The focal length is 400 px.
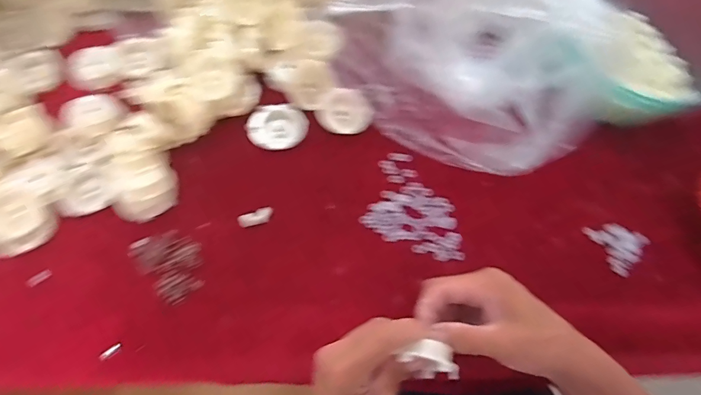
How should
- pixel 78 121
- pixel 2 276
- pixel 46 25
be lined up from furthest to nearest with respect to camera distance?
pixel 46 25, pixel 78 121, pixel 2 276

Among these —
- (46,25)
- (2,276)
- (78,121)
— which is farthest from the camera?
(46,25)

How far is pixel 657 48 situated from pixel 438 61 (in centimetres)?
30.3

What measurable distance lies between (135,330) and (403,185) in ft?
1.079

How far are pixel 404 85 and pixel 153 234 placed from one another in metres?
0.331

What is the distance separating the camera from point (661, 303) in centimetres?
44.1

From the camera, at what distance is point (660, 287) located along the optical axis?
0.448 metres

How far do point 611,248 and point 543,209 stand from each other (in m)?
0.088

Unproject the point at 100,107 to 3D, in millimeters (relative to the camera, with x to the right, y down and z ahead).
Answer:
(-299, -108, 474)

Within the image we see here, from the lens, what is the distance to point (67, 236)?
0.430 m

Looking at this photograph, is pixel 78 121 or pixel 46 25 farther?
pixel 46 25

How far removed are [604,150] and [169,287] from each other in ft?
1.719

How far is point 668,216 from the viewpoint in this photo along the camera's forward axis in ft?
1.611

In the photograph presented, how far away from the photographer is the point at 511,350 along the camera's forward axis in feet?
1.033

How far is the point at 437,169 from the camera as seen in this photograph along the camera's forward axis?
1.622ft

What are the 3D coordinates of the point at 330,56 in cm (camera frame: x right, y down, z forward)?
(-2.5, -17.5, 49.1)

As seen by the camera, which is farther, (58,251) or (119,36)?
(119,36)

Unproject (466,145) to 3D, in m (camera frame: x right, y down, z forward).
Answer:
(0.136, -0.061, 0.464)

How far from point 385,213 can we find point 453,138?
12.0 centimetres

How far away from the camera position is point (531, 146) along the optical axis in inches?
17.31

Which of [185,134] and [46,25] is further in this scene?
[46,25]

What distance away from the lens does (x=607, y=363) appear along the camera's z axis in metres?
0.321

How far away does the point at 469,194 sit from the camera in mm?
482
